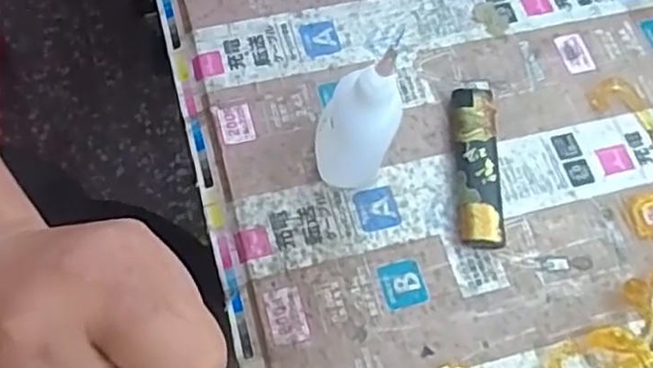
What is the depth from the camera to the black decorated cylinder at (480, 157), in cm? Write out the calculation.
Edges: (468, 85), (482, 249)
Real span across the view ~ 8.0 cm
Span in pixels = sqrt((482 - 468)**2 + (249 - 85)**2) = 165 px
Focal length ~ 700 px
Depth = focal length * real span / span in pixels = 700 * 8.0 / 165 = 33.9 cm
